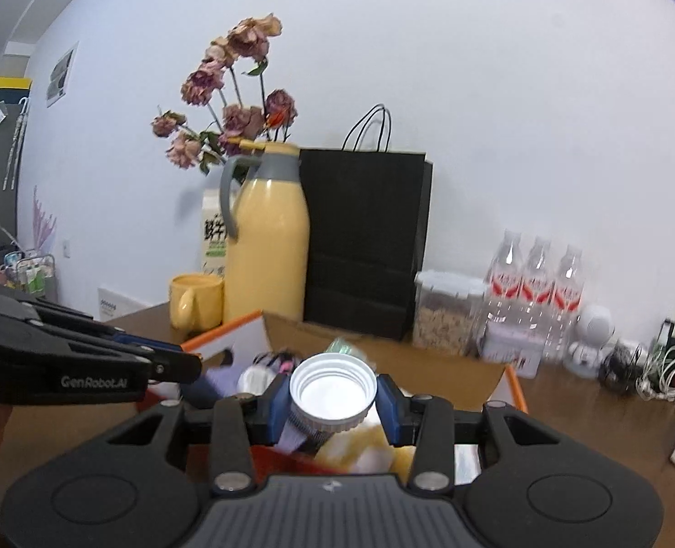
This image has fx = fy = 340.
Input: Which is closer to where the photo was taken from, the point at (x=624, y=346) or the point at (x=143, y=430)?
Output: point at (x=143, y=430)
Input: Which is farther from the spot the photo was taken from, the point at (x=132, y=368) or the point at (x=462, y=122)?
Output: point at (x=462, y=122)
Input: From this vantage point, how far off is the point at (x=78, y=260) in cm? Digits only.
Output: 121.4
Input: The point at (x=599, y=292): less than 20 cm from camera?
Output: no
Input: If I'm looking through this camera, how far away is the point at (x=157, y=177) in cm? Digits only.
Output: 93.0
